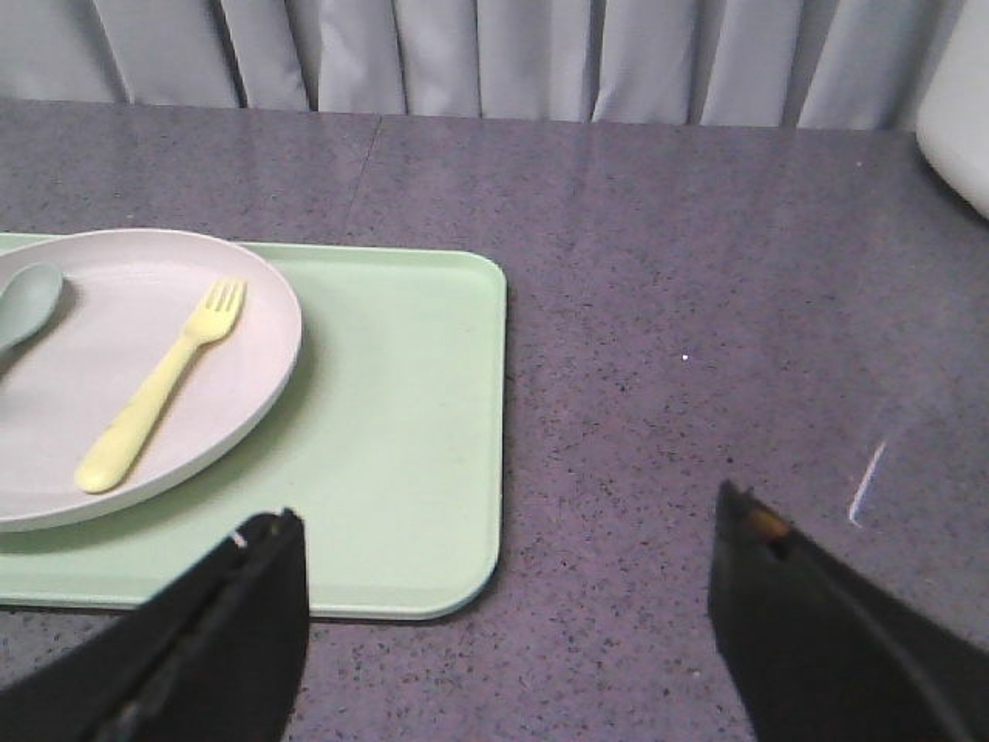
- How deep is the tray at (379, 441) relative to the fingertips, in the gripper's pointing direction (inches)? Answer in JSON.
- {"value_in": 9.9}
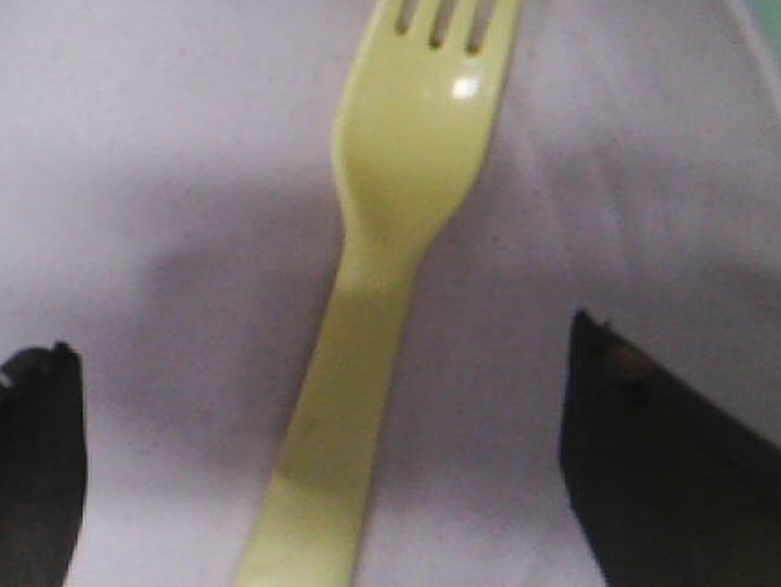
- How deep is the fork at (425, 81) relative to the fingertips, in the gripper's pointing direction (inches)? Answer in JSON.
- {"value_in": 1.8}
